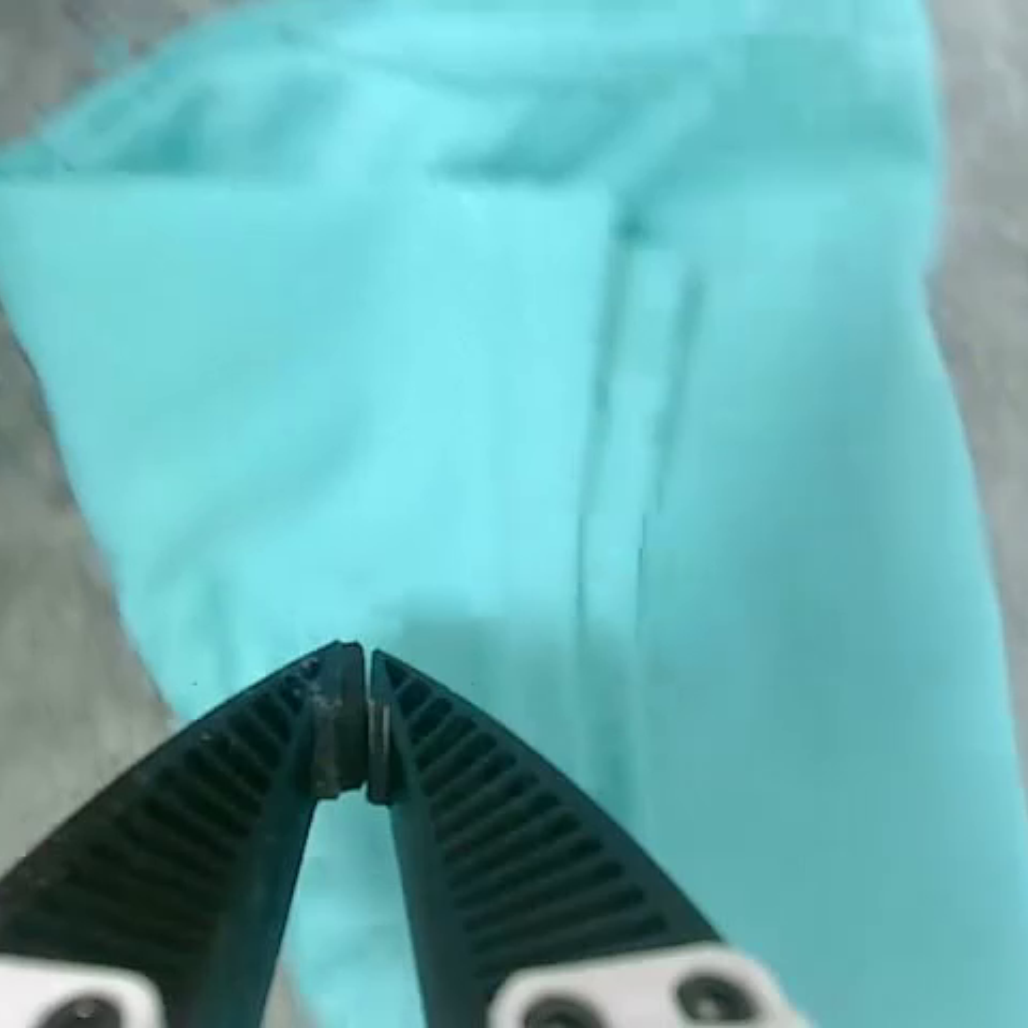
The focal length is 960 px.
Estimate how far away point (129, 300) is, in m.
0.131
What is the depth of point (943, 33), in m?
0.140
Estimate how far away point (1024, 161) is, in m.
0.147
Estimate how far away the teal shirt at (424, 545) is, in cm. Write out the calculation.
Real span ≈ 13.9 cm
Edges: (114, 588), (971, 472)
Apparent span = √((971 − 114)² + (588 − 472)²) = 865 px
Distance from the camera = focal length × real span / apparent span = 960 × 13.9 / 865 = 15.4 cm
